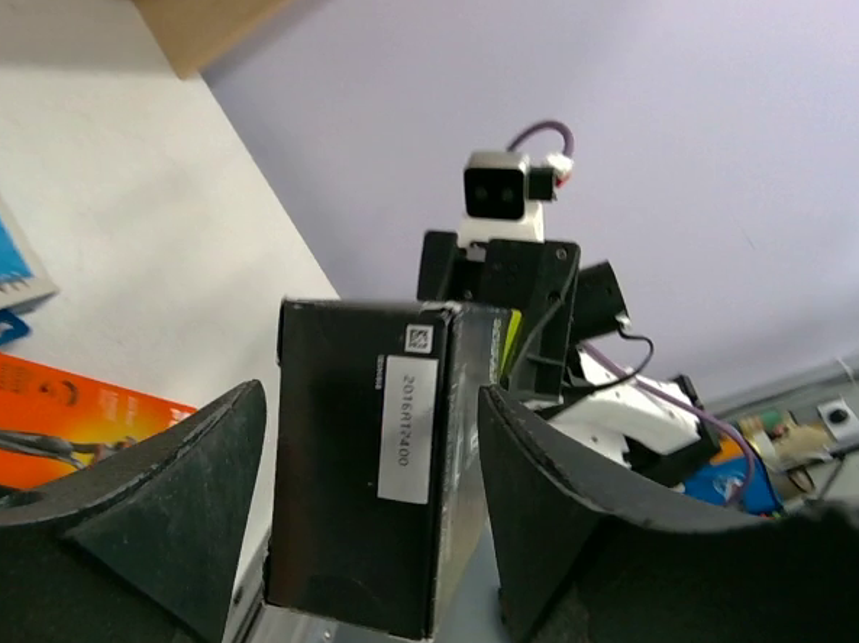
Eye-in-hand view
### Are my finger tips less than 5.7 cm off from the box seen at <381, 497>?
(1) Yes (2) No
(1) Yes

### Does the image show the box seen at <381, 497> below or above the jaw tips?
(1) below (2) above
(1) below

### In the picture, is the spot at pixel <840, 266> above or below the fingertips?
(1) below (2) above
(2) above

